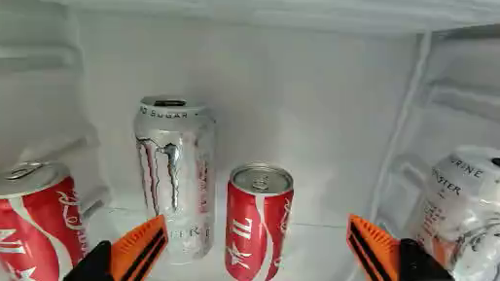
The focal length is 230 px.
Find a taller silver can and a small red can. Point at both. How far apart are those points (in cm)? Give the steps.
Taller silver can: at (175, 180), depth ≈ 18.7 cm
Small red can: at (260, 224), depth ≈ 18.7 cm
Gap across the image ≈ 7.7 cm
Depth gap = 18.7 - 18.7 = 0.0 cm
Distance = √(gap across the image² + depth gap²) = √(7.7² + 0.0²) = 7.7 cm
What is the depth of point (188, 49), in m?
0.241
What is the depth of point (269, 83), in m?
0.253
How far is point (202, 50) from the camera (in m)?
0.241
